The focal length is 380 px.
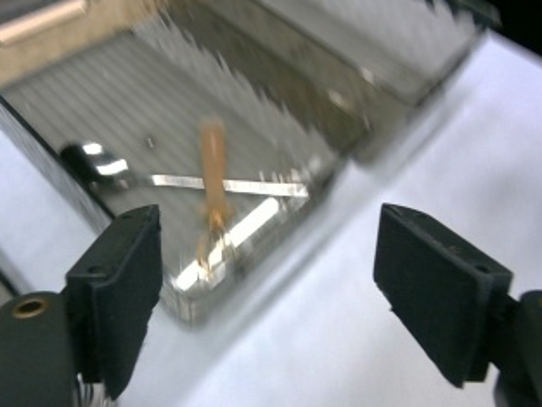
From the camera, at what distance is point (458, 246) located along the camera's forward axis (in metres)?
0.079

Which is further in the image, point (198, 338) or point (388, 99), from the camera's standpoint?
point (388, 99)

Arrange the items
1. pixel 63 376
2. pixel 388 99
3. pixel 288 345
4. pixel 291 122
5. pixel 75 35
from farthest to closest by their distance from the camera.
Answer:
pixel 75 35 → pixel 291 122 → pixel 388 99 → pixel 288 345 → pixel 63 376

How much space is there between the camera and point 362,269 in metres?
0.268

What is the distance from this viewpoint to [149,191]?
264mm

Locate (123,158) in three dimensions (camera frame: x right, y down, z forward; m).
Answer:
(-0.111, -0.034, 0.275)

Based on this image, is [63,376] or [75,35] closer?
[63,376]

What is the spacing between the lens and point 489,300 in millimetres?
70

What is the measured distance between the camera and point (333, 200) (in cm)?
29.3

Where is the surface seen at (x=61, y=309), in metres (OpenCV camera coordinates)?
(-0.036, 0.018, 0.062)

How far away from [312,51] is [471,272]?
0.237 meters

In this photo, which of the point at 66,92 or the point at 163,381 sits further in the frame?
the point at 66,92

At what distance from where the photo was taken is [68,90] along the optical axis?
29.9cm

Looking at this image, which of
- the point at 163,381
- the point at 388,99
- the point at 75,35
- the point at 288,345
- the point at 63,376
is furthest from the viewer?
the point at 75,35

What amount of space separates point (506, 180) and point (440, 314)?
31.0 cm

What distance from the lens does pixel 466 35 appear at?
1.140ft

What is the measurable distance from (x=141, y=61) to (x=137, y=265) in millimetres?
305

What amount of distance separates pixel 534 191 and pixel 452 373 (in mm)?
324

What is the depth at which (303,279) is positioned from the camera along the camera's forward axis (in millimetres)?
256

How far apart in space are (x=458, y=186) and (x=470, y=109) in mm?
100

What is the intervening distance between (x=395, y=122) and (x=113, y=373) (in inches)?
9.82

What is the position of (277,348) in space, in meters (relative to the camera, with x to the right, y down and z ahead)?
(0.004, 0.089, 0.229)

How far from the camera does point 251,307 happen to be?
0.784ft
